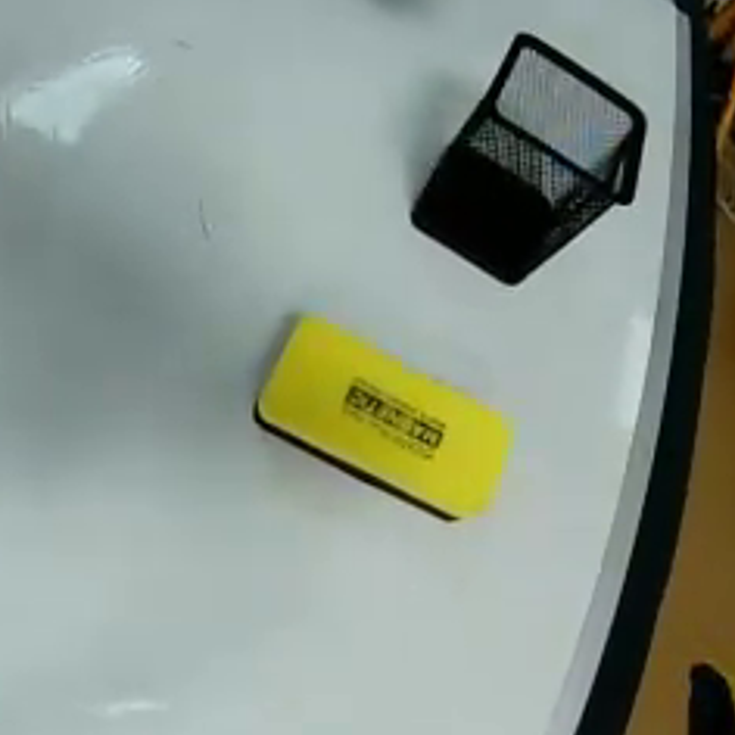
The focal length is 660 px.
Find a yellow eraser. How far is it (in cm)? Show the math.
Position in the image: (341, 397)
Edge pixels: (278, 365), (495, 480)
Size in the image = sqrt((495 - 278)**2 + (480 - 365)**2) = 246 px
Physical size ~ 10.6 cm
Depth = focal length * physical size / size in the image = 660 * 10.6 / 246 = 28.4 cm
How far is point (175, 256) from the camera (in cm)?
30.2
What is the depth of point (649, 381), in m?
0.353
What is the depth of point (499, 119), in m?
0.250
